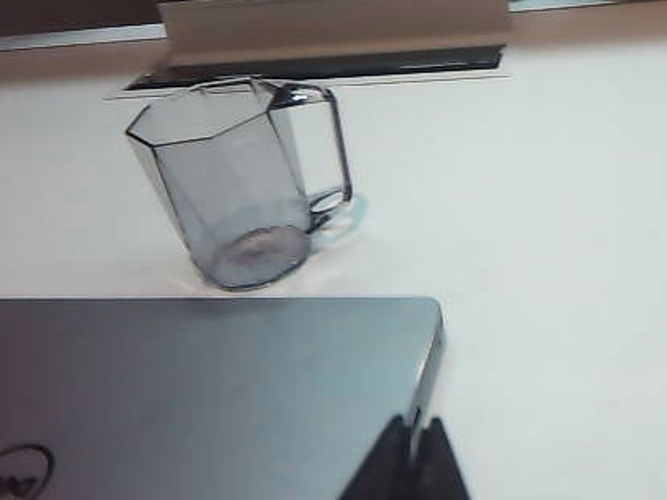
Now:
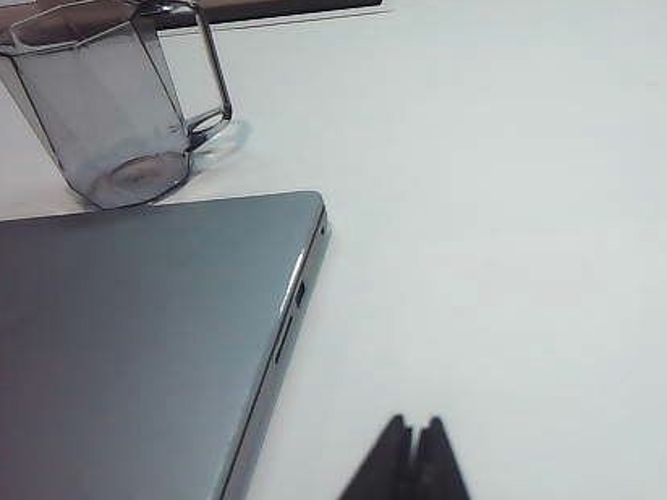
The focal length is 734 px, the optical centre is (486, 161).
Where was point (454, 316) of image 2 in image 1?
[578, 468]
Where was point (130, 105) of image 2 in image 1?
[257, 191]
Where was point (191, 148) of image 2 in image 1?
[311, 229]
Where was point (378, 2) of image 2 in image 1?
[495, 64]
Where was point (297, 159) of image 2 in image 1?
[412, 246]
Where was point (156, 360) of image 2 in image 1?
[273, 490]
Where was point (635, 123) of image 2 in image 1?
out of view
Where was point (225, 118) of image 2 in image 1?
[346, 200]
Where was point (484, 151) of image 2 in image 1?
[608, 258]
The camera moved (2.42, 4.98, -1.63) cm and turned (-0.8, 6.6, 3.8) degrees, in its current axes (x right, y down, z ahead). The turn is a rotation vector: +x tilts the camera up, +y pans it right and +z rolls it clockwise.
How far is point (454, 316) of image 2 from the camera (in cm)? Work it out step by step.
Match in image 1: (578, 468)
Lens distortion: small
Without the rotation = (578, 468) rotated by (0.8, -6.6, -3.8) degrees = (512, 449)
Disparity in y = 449 - 316 = 133 px
Pixels from centre = 449 - 161 = 288 px
Depth = (focal length * move down - pixels from centre * move ahead) / disparity = (734 * 4.98 - 288 * (-1.63)) / 133 = (3655.32 - (-469.44)) / 133 = 4124.76 / 133 = 31.0 cm
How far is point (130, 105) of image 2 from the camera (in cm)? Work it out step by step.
Match in image 1: (257, 191)
Lens distortion: small
Without the rotation = (257, 191) rotated by (0.8, -6.6, -3.8) degrees = (163, 200)
Disparity in y = 200 - 105 = 95 px
Pixels from centre = 200 - 161 = 39 px
Depth = (focal length * move down - pixels from centre * move ahead) / disparity = (734 * 4.98 - 39 * (-1.63)) / 95 = (3655.32 - (-63.57)) / 95 = 3718.89 / 95 = 39.1 cm
